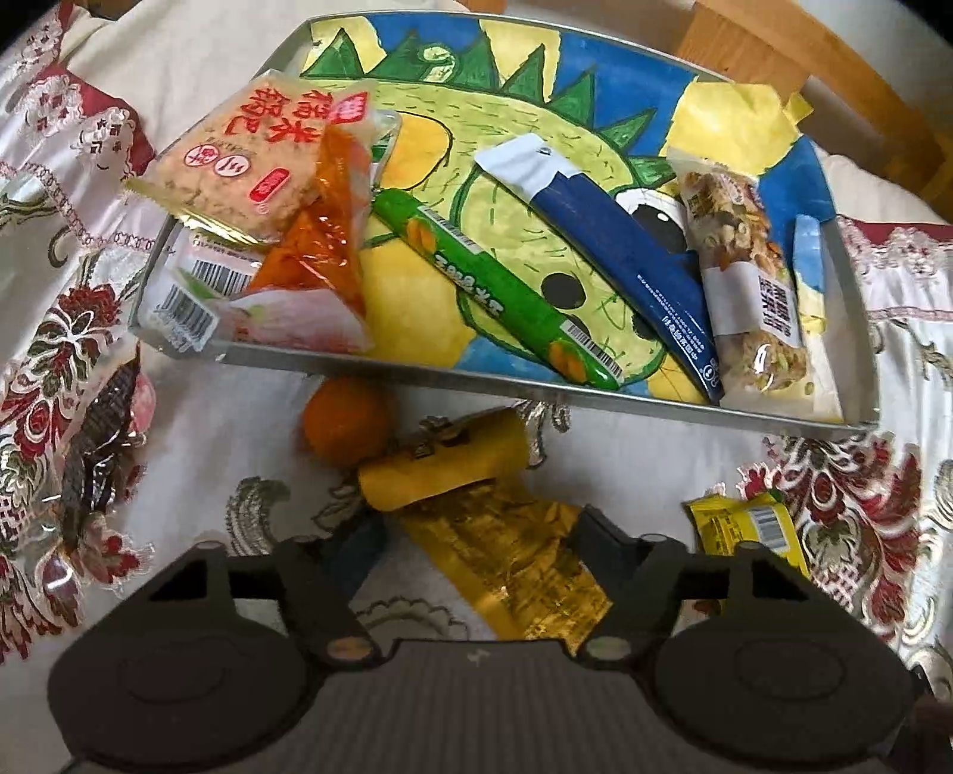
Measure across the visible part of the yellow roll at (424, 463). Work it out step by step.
Physical size ≈ 5.8 cm
Opposite edges: (358, 482), (528, 434)
Apparent size = √((528 - 358)² + (482 - 434)²) = 177 px
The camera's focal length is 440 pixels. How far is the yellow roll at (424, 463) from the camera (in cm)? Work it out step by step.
Distance from the camera = focal length × physical size / apparent size = 440 × 5.8 / 177 = 14.4 cm
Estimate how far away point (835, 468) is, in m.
0.174
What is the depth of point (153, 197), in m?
0.128
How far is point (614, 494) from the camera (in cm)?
16.9
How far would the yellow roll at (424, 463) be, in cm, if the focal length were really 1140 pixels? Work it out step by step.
Distance from the camera = focal length × physical size / apparent size = 1140 × 5.8 / 177 = 37.4 cm
